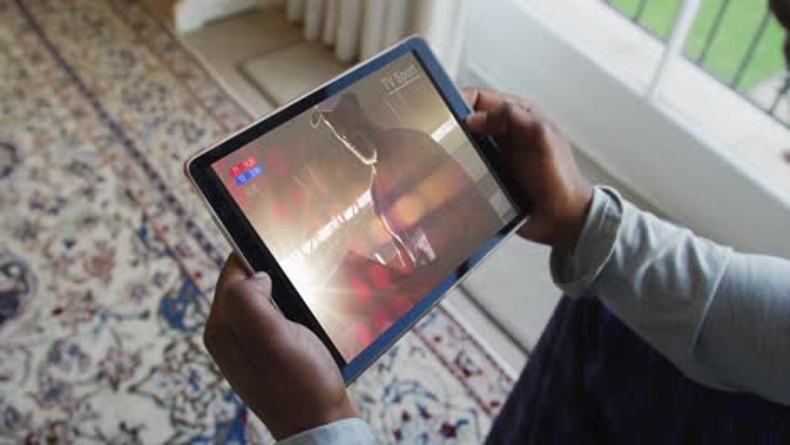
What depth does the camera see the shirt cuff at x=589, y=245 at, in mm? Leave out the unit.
766
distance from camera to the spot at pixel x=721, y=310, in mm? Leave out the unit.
718
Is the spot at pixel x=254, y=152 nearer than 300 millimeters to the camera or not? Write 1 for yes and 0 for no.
0
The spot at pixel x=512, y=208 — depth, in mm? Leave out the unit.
808
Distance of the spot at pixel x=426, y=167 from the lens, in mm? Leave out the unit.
780
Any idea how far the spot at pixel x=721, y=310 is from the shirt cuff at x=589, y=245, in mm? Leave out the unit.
116
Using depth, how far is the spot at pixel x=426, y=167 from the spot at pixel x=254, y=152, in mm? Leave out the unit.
158
